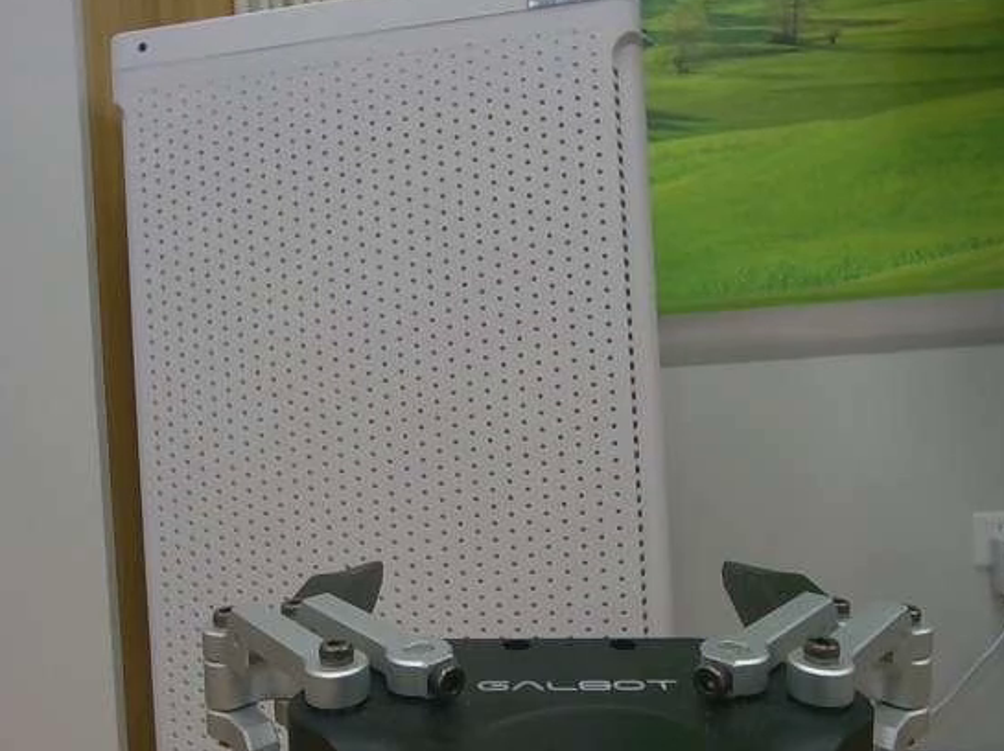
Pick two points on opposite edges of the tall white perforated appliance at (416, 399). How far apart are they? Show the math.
Physical span ≈ 52.9 cm
Opposite edges: (140, 418), (656, 384)
Apparent span = √((656 − 140)² + (418 − 384)²) = 517 px
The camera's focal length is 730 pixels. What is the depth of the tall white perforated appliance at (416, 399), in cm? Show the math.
Depth = focal length × physical span / apparent span = 730 × 52.9 / 517 = 74.7 cm
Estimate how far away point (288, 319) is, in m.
0.724
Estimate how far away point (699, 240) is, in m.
1.158
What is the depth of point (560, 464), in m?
0.681
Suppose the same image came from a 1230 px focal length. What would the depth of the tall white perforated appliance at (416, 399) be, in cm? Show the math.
Depth = focal length × physical span / apparent span = 1230 × 52.9 / 517 = 125.9 cm
